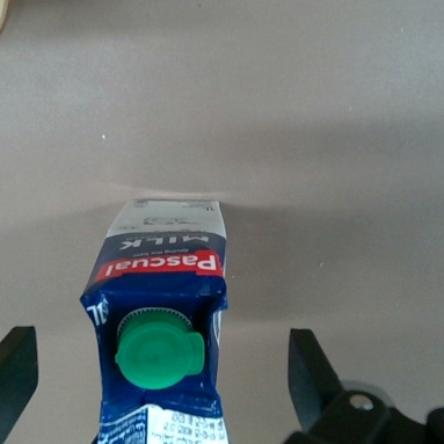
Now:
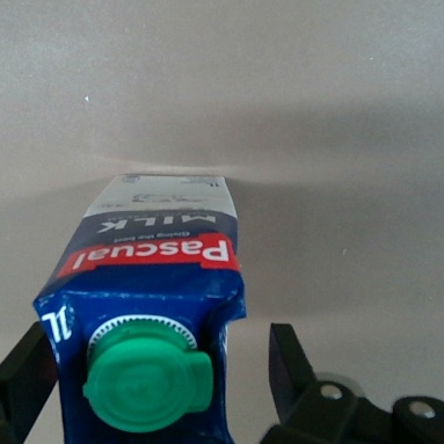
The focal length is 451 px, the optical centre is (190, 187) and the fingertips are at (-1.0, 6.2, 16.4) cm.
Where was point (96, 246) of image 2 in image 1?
[120, 259]
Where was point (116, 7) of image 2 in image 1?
[128, 62]
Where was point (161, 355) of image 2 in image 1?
[168, 334]
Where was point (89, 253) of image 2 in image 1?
[116, 264]
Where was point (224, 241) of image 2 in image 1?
[213, 256]
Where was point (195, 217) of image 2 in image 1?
[193, 237]
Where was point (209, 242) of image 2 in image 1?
[202, 256]
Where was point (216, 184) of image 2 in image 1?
[211, 209]
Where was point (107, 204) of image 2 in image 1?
[123, 226]
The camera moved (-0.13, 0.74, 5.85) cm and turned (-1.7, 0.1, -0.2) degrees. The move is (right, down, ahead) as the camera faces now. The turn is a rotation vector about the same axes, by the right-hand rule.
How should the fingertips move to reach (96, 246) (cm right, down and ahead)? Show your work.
Same point in image 1: (120, 259)
Lens distortion: small
Without the rotation = (120, 259) rotated by (1.7, -0.1, 0.2) degrees = (119, 245)
Disparity in x = 119 - 96 = 23 px
Pixels from centre = 119 - 190 = -71 px
Depth = (focal length * move right - pixels from centre * move ahead) / disparity = (451 * (-0.13) - (-71) * 5.85) / 23 = (-58.63 - (-415.35)) / 23 = 356.72 / 23 = 15.5 cm
Right of the camera = (x - centre x) * depth / focal length = (96 - 190) * 15.5 / 451 = -3.2 cm
Down from the camera = (y - centre y) * depth / focal length = (246 - 187) * 15.5 / 451 = 2.0 cm
From the fingertips = (right, down, depth) - fingertips = (-3.2, 2.0, 15.5) - (-1.0, 6.2, 16.4) = (-2.2, -4.2, -0.9) cm
Between the fingers? no
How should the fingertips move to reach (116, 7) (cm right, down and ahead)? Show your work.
Same point in image 1: (128, 62)
Lens distortion: small
Without the rotation = (128, 62) rotated by (1.7, -0.1, 0.2) degrees = (127, 47)
Disparity in y = 47 - 7 = 40 px
Pixels from centre = 47 - 187 = -140 px
Depth = (focal length * move down - pixels from centre * move ahead) / disparity = (451 * 0.74 - (-140) * 5.85) / 40 = (333.74 - (-819)) / 40 = 1152.74 / 40 = 28.8 cm
Right of the camera = (x - centre x) * depth / focal length = (116 - 190) * 28.8 / 451 = -4.7 cm
Down from the camera = (y - centre y) * depth / focal length = (7 - 187) * 28.8 / 451 = -11.5 cm
From the fingertips = (right, down, depth) - fingertips = (-4.7, -11.5, 28.8) - (-1.0, 6.2, 16.4) = (-3.7, -17.7, 12.4) cm
Between the fingers? no
